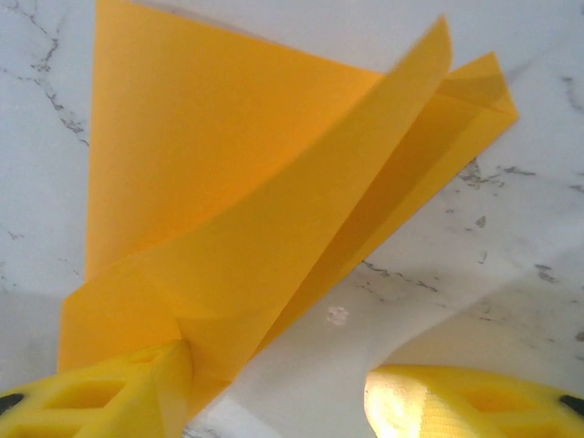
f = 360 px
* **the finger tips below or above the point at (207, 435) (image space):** above
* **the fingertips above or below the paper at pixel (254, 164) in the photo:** below
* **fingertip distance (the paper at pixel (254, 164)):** 2.0 in
